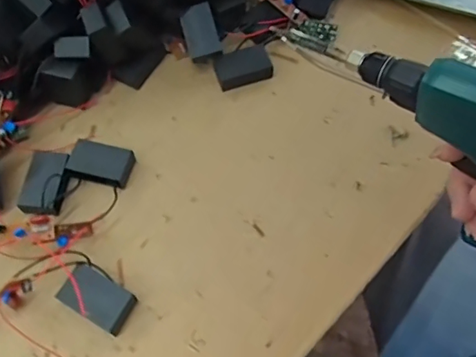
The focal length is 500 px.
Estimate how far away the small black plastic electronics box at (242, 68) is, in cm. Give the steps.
Edges: (215, 75), (270, 59)
Physical size ≈ 5.0 cm
Size in pixels = √((270 - 215)² + (75 - 59)²) = 57 px
Depth = focal length · physical size / size in pixels = 500 · 5.0 / 57 = 43.9 cm
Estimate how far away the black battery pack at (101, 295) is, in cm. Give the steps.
Edges: (66, 280), (126, 320)
Physical size ≈ 5.0 cm
Size in pixels = √((126 - 66)² + (320 - 280)²) = 72 px
Depth = focal length · physical size / size in pixels = 500 · 5.0 / 72 = 34.7 cm
